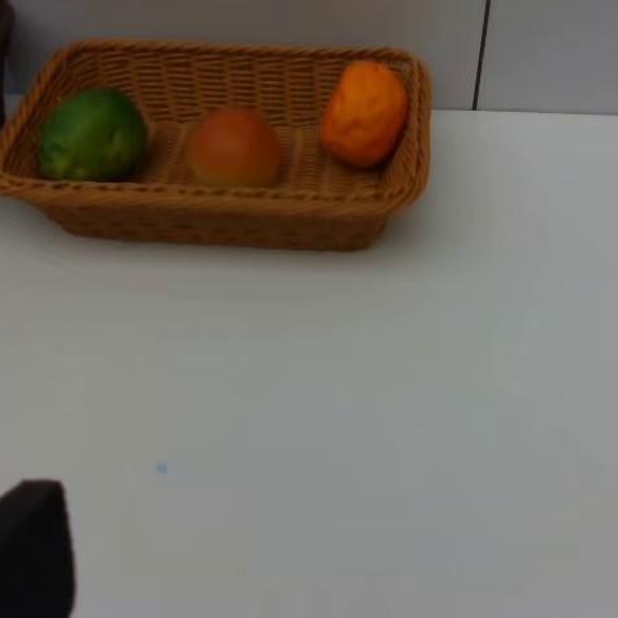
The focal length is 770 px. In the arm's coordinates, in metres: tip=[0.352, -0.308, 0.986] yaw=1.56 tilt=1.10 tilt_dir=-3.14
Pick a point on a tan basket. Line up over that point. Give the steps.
Tan basket: at (218, 219)
Spot straight below the gripper: below the picture
Offset right in the picture ~ -0.089 m
Offset up in the picture ~ 0.338 m
Picture right, in the arm's axes = (cos(yaw), sin(yaw)) = (cos(1.56), sin(1.56)) = (0.011, 1.000)
Picture up, in the arm's axes = (-sin(yaw), cos(yaw)) = (-1.000, 0.011)
Move = offset right * picture right + offset up * picture up = -0.089 * (0.011, 1.000) + 0.338 * (-1.000, 0.011) = (-0.339, -0.085) m
Goal = tip + move = (0.352, -0.308) + (-0.339, -0.085) = (0.013, -0.393) m
Length of the move = sqrt((-0.339)**2 + (-0.085)**2) = 0.349 m
Lined up before the move (within 0.02 m)? 0.349 >= 0.02, so no
